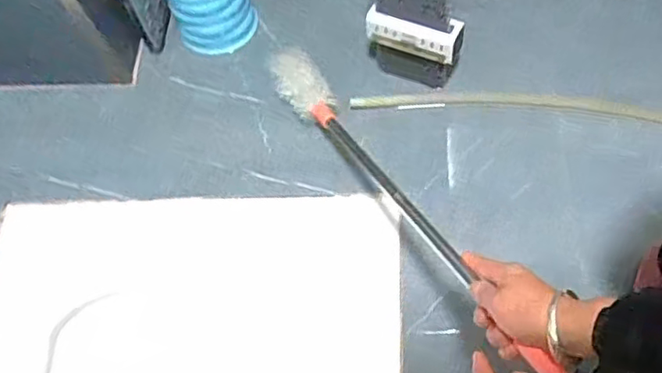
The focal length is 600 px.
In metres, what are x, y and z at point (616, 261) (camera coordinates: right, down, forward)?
(0.378, 0.099, 0.760)

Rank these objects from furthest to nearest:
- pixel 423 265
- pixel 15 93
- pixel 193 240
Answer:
pixel 15 93
pixel 193 240
pixel 423 265

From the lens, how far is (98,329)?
86.6 centimetres

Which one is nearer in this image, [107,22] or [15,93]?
[107,22]

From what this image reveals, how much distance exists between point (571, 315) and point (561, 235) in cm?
36.5

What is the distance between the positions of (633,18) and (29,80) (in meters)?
0.939

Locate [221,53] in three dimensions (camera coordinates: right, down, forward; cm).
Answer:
(-17.0, -21.0, 99.7)

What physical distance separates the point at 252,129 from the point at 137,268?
0.834 feet

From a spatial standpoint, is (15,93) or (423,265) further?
(15,93)

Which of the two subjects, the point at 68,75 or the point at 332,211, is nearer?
the point at 332,211

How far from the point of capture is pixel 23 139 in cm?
94.2

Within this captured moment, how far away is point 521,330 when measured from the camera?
47.7 cm

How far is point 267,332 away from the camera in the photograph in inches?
32.60

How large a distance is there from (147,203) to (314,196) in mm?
237

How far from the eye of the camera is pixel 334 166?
2.818 ft

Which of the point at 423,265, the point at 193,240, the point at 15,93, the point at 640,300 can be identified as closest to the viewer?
the point at 640,300

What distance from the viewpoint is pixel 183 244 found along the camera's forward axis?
34.77 inches

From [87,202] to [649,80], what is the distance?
2.739ft

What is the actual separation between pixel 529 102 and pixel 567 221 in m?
0.187

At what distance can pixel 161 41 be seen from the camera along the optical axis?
3.237 ft

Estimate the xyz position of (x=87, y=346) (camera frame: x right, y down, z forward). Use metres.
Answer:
(-0.326, 0.217, 0.858)

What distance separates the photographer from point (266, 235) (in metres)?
0.866

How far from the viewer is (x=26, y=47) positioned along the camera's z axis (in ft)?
3.102
